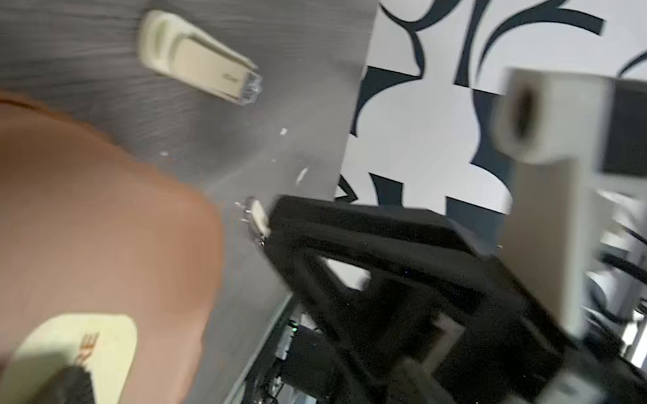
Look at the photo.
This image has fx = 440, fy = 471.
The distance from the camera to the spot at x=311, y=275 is 0.173 meters.
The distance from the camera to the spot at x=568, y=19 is 0.669 meters.
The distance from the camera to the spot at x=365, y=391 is 0.173 meters.
